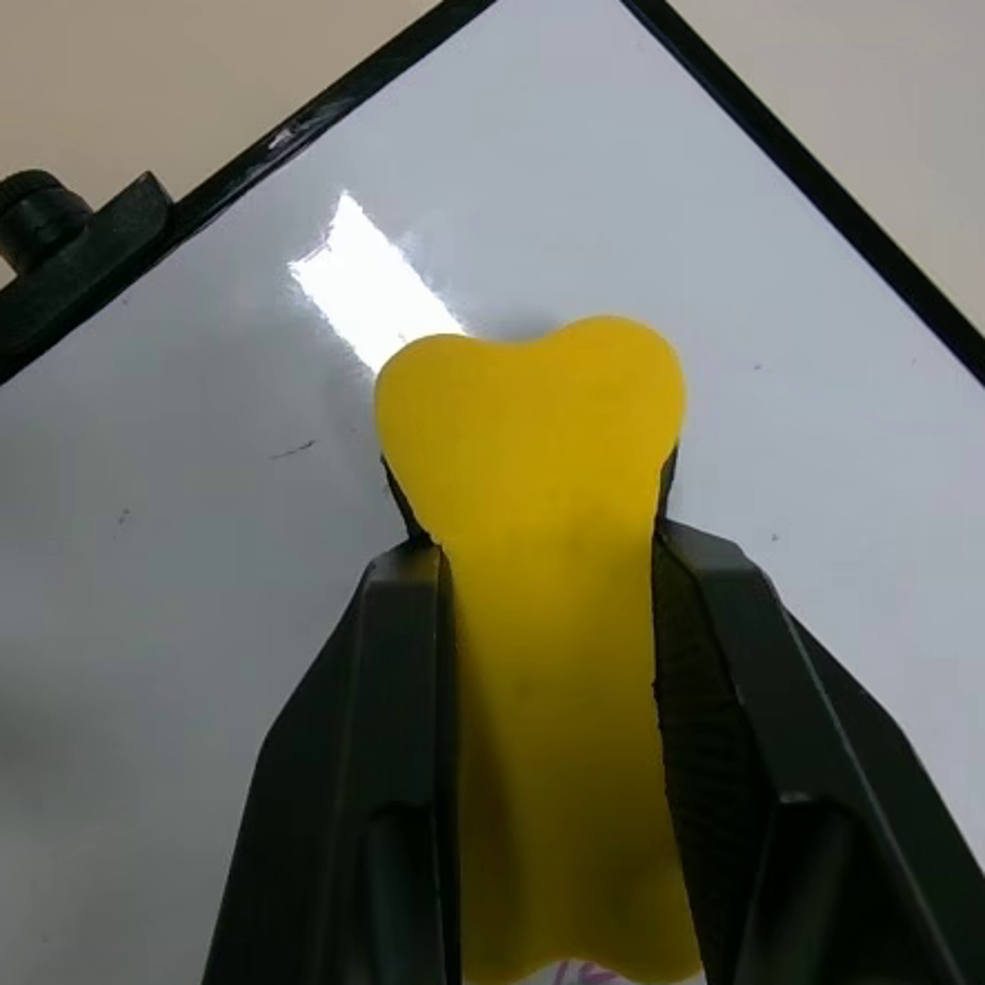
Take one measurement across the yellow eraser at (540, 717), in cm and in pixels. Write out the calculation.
Real size ≈ 6.6 cm
Edge pixels: (528, 341), (548, 968)
Size in the image = √((548 - 528)² + (968 - 341)²) = 627 px
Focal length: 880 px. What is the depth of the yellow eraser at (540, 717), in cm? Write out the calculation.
Distance = focal length × real size / size in the image = 880 × 6.6 / 627 = 9.3 cm
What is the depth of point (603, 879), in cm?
8.8
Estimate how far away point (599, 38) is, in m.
0.117
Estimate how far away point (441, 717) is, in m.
0.068
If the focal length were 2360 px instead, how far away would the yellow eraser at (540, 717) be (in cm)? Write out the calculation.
Distance = focal length × real size / size in the image = 2360 × 6.6 / 627 = 24.8 cm
